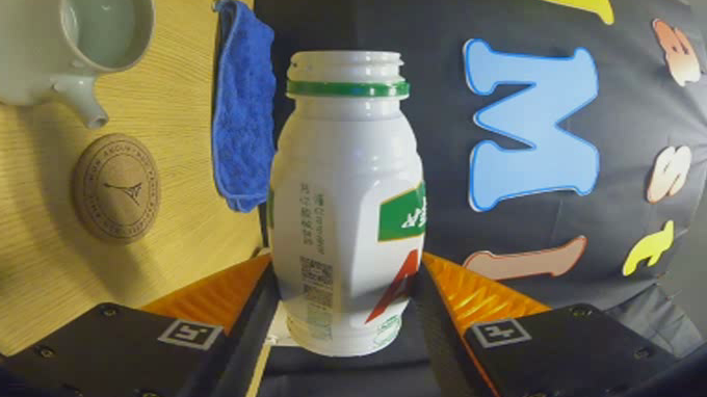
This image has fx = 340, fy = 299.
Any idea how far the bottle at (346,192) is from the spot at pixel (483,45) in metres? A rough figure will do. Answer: It's about 0.46 meters.
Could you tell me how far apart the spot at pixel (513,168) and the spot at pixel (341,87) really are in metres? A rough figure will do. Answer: roughly 0.50 meters
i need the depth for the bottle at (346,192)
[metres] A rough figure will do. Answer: About 0.09 meters from the camera.
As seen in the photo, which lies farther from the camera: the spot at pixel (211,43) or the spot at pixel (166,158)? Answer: The more distant is the spot at pixel (211,43).
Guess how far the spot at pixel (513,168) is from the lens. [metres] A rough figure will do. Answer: 0.51 meters, roughly.
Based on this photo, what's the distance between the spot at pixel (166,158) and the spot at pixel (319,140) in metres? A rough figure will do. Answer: Just about 0.18 meters.
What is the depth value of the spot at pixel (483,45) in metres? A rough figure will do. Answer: Somewhere near 0.42 meters.
